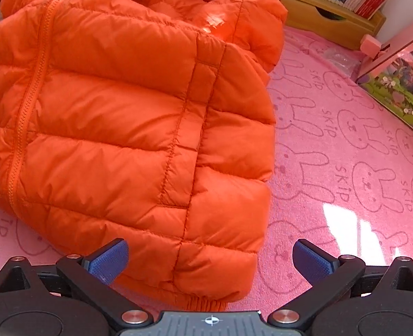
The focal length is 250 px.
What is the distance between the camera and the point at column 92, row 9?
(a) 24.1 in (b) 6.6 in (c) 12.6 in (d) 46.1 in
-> b
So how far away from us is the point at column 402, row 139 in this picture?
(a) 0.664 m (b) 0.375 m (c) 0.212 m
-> b
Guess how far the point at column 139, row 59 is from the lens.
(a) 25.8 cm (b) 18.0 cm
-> b
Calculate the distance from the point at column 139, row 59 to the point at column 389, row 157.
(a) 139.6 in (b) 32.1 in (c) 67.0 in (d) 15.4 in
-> d
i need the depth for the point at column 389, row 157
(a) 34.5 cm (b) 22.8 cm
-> a
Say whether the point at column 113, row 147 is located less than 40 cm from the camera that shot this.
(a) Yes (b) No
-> a
